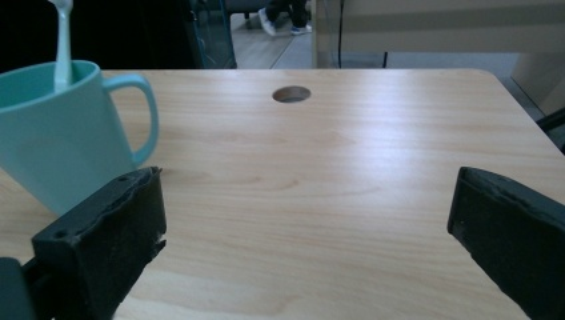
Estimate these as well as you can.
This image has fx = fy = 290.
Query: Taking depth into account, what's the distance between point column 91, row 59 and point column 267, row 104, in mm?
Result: They're about 1314 mm apart.
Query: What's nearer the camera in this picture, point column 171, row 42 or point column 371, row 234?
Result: It's point column 371, row 234.
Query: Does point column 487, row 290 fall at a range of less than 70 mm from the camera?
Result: no
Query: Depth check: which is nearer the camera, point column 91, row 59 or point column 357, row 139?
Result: Point column 357, row 139 is the nearer one.
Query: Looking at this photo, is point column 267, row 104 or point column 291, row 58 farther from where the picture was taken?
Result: Looks like point column 291, row 58.
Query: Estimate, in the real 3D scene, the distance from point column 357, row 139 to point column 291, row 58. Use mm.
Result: That's roughly 2194 mm.
